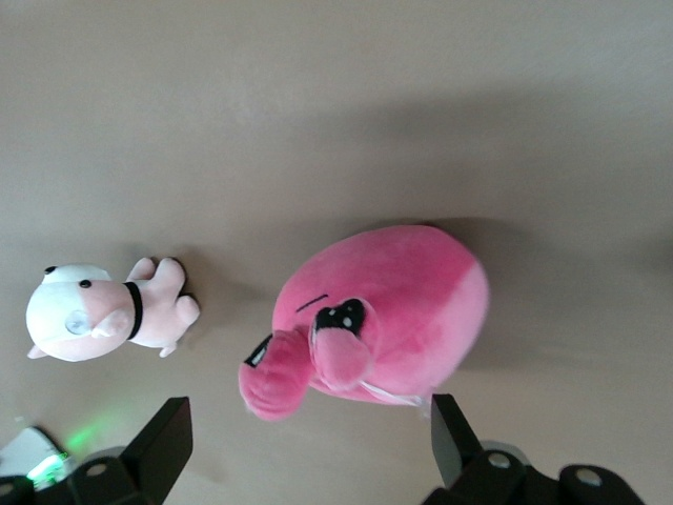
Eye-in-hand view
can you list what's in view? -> two plush toys, black gripper fingers, a green-lit device
Tell me the distance from the viewpoint to the toy at (379, 316). -> It's roughly 25.6 centimeters from the lens.
Estimate depth: the dark collar at (138, 309). -> Somewhere near 49.9 centimeters.
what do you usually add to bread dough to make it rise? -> yeast
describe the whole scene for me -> two soft plush toys are lying on a plain beige-grey surface, a pale pink and white one on the left and a rounder bright pink one on the right. black gripper fingers poke in from the bottom, and something with a green glow sits in the lower left corner.
camera to the spot at pixel (573, 38) distance pls -> Roughly 28.1 centimeters from the viewpoint.
Depth reading at the spot at pixel (655, 441)? -> The spot at pixel (655, 441) sits about 35.4 centimeters away.
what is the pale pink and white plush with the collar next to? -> a round bright pink plush
